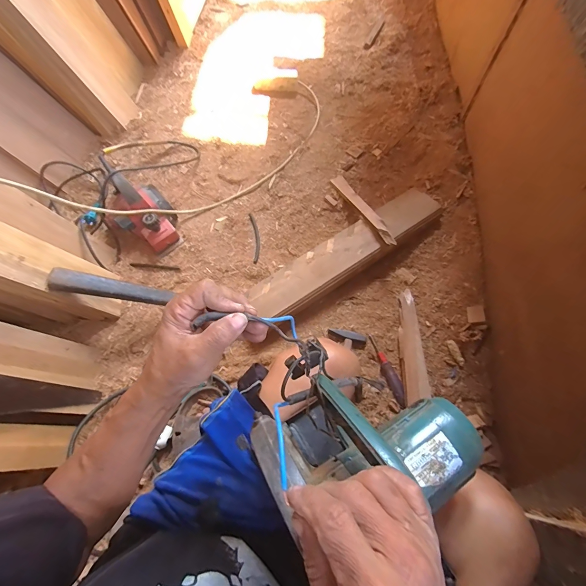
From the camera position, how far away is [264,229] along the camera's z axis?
0.929 metres

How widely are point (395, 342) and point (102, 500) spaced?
65.8cm

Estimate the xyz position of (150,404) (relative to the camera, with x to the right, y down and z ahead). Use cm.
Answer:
(-14.6, 11.4, 32.8)

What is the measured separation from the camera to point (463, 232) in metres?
0.874

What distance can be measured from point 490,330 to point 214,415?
0.645 m

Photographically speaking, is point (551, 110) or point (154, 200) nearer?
point (551, 110)

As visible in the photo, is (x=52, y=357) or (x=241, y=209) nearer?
(x=52, y=357)

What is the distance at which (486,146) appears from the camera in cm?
88.2

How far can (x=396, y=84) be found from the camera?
1213 millimetres

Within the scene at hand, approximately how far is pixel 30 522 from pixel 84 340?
22.70 inches

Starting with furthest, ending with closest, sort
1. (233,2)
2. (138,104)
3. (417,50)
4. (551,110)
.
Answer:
(233,2)
(417,50)
(138,104)
(551,110)

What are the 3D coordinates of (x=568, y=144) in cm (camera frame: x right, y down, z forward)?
(49.2, -26.5, 57.4)

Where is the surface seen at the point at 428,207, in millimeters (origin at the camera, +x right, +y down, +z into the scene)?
(376, -238, 891)

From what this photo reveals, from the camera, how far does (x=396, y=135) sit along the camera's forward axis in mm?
1078

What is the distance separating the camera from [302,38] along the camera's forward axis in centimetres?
135.5

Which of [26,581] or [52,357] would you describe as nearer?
[26,581]

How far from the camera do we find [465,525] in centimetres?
35.9

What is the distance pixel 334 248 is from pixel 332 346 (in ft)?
1.386

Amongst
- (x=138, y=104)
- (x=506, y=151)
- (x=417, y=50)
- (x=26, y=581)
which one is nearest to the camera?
(x=26, y=581)

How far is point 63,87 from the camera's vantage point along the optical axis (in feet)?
3.297

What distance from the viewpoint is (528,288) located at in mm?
649

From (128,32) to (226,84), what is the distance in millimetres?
428

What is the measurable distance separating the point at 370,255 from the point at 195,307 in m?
0.602
